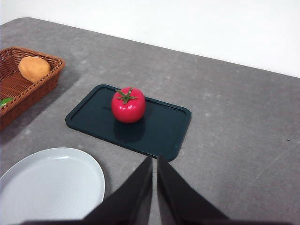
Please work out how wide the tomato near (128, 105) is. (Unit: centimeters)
7.5 centimetres
